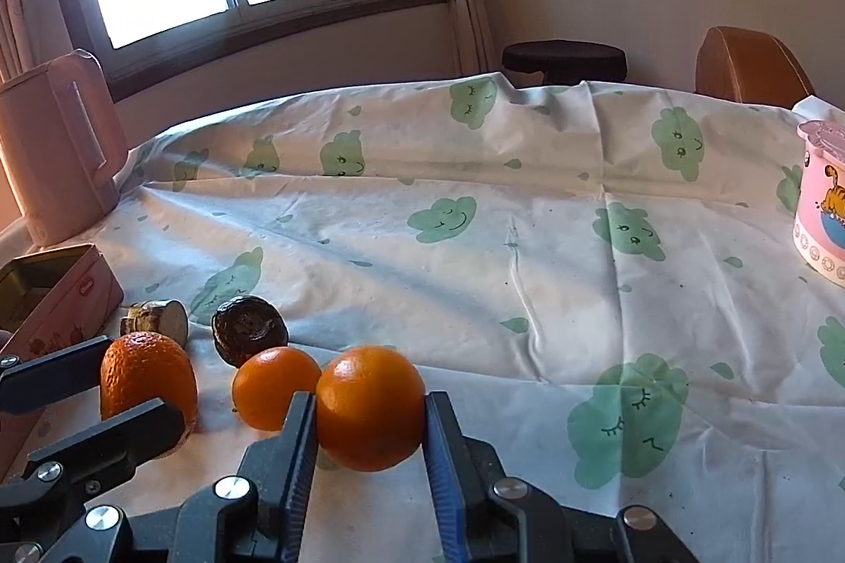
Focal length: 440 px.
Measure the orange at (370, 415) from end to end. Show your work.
Real size ≈ 3.5 cm
Edge pixels: (370, 346), (370, 471)
Size in the image = 471 − 346 = 125 px
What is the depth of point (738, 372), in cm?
14.1
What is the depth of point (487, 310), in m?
0.212
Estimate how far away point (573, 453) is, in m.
0.139
